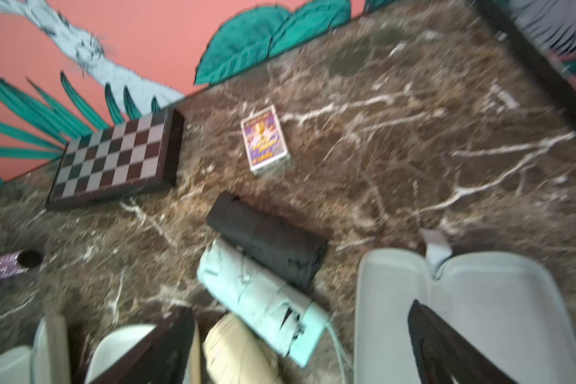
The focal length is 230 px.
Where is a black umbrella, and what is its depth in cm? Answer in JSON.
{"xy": [268, 243], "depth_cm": 26.3}
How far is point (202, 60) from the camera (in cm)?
45.0
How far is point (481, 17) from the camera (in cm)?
32.7
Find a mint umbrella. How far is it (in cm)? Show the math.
Pixel: (258, 296)
Edges: (206, 248), (316, 345)
Size in the image = √((316 - 206)² + (345 - 248)²) = 147 px
Actual size ≈ 16.4 cm
Depth = focal length · actual size / size in the image = 230 · 16.4 / 147 = 25.7 cm
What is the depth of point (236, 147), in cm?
37.5
